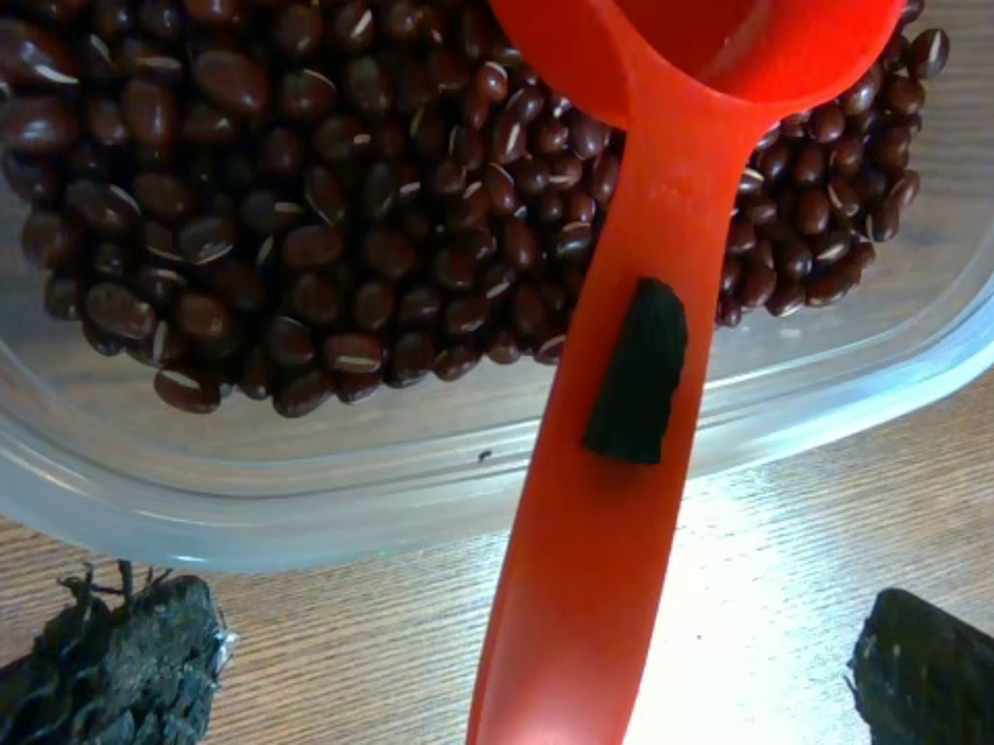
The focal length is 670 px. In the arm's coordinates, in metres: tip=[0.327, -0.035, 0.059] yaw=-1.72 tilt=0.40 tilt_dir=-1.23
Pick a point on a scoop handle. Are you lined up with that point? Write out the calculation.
Scoop handle: at (597, 516)
Where the gripper would land: (456, 468)
Gap right in the image ~ -0.003 m
Gap up in the image ~ 0.025 m (measured in the arm's xy plane; from this camera angle, the point appears below the landing spot)
Image right, in the arm's axes = (cos(yaw), sin(yaw)) = (cos(-1.72), sin(-1.72)) = (-0.149, -0.989)
Image up, in the arm's axes = (-sin(yaw), cos(yaw)) = (0.989, -0.149)
Move = gap right * image right + gap up * image up = -0.003 * (-0.149, -0.989) + 0.025 * (0.989, -0.149) = (0.025, -0.001) m
Target = tip + move = (0.327, -0.035) + (0.025, -0.001) = (0.352, -0.036) m
Length of the move = sqrt(0.025**2 + (-0.001)**2) = 0.025 m
Lined up (within 0.02 m)? 0.025 >= 0.02, so no
